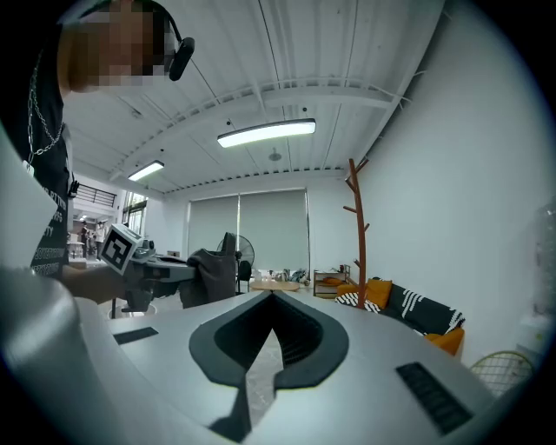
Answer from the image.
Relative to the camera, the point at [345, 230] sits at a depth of 263.3 centimetres.
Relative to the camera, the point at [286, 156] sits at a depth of 239.4 centimetres.
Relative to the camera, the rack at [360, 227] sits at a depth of 59.6 centimetres.
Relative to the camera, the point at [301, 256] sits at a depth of 285.8 centimetres.
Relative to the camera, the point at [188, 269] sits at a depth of 22.6 centimetres.
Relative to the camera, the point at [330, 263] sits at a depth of 257.5 centimetres.
